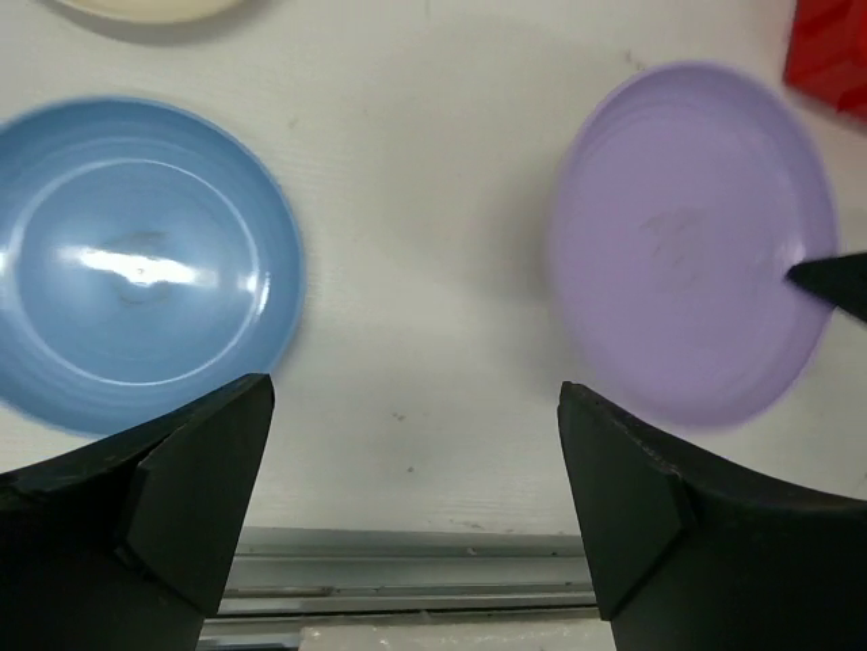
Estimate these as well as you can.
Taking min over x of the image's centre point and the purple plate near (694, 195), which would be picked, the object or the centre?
The centre
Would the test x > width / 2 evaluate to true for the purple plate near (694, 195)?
Yes
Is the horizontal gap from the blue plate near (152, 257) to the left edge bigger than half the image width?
No
